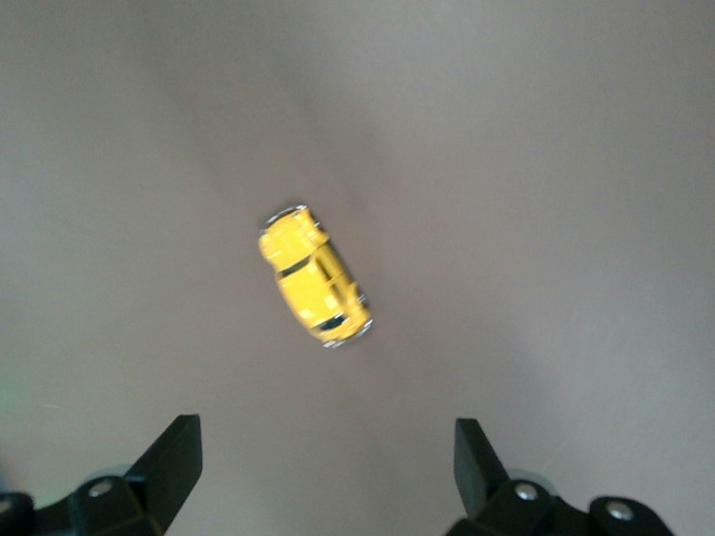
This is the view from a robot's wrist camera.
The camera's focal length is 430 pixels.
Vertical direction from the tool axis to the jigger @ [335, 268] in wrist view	No jigger visible
